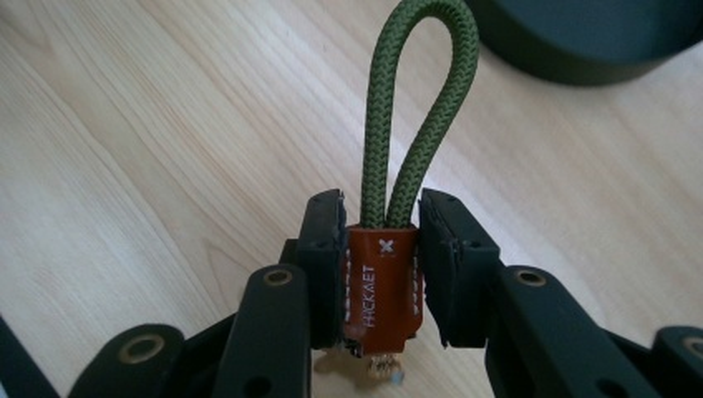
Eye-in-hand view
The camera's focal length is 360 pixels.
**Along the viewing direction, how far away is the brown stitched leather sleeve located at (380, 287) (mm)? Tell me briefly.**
I'd say 94 mm.

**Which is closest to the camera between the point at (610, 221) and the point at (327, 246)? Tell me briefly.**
Pretty sure it's the point at (327, 246).

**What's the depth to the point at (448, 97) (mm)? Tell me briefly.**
Looks like 90 mm.

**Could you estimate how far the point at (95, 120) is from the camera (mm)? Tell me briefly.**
Around 193 mm.

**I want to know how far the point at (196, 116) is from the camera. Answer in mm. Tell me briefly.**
It's 193 mm away.

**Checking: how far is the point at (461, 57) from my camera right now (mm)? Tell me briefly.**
It's roughly 89 mm from the lens.

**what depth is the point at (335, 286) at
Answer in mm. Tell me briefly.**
Around 78 mm.

